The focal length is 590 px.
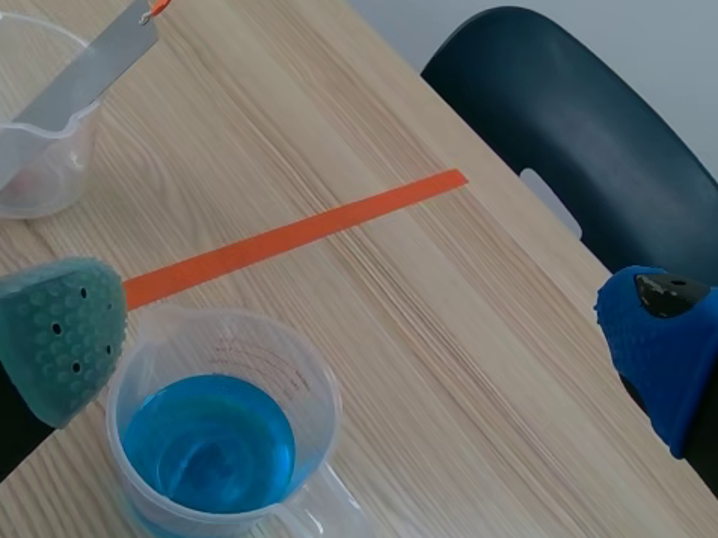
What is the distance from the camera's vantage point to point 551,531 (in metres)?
0.349

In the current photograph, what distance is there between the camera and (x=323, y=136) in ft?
1.654

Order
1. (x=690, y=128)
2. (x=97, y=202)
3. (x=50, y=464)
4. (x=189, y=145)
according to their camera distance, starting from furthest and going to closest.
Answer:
(x=690, y=128), (x=189, y=145), (x=97, y=202), (x=50, y=464)

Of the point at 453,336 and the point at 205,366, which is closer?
the point at 205,366

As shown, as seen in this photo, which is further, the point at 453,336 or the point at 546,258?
the point at 546,258

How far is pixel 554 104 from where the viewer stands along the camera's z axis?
2.033 ft

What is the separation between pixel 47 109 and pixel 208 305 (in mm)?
143

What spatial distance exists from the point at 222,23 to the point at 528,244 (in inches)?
13.58

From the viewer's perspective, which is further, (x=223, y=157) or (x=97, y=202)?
(x=223, y=157)

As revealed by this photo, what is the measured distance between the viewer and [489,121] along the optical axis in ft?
2.240

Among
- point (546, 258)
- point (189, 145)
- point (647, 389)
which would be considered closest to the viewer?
point (647, 389)

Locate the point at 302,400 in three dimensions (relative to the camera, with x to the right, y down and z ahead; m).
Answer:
(-0.027, 0.063, 0.287)

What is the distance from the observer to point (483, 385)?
401 millimetres

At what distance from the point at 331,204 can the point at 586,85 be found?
341 mm

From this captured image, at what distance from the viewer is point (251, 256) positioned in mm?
404

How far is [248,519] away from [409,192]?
0.328 meters

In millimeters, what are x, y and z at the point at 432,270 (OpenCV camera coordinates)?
(57, 1, 451)

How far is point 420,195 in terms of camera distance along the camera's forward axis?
1.638 ft

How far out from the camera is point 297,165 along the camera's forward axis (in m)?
0.473

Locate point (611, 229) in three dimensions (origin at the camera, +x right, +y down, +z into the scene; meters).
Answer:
(0.266, -0.041, 0.599)

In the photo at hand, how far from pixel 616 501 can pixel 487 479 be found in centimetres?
9.6

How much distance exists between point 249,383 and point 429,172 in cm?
28.5

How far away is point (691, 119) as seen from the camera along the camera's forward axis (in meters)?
1.160
